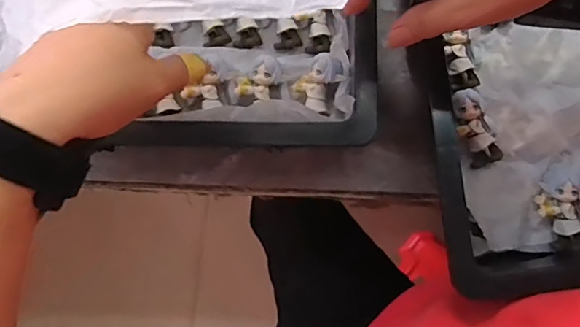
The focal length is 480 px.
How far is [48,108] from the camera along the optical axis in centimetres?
21.2

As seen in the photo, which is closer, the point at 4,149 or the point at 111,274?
the point at 4,149

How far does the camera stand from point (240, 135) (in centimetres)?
34.4

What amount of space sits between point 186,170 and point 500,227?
10.61 inches

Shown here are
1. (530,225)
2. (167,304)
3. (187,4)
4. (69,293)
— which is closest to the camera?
(187,4)

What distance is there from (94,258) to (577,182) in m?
1.288

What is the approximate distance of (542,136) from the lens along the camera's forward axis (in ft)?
1.242

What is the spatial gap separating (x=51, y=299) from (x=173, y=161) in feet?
3.622

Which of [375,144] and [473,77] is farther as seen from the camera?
[375,144]

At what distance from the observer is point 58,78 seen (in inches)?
8.66

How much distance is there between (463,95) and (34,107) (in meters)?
0.295

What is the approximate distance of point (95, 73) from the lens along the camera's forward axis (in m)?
0.230

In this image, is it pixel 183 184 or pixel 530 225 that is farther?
pixel 183 184

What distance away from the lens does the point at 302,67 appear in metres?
0.411

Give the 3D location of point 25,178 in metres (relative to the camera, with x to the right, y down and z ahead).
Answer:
(-0.107, 0.006, 0.207)

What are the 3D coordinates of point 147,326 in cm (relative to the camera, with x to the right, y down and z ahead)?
(-41.8, 48.2, 149.0)

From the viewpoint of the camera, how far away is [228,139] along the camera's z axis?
1.131ft

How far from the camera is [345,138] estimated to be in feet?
1.124

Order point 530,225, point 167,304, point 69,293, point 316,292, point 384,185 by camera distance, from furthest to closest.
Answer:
point 167,304, point 69,293, point 316,292, point 384,185, point 530,225

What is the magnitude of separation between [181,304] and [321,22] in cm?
126.2

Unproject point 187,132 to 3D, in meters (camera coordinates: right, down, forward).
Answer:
(-0.071, -0.022, 0.340)

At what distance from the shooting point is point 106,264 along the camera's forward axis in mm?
1396

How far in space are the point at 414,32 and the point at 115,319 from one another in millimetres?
1389
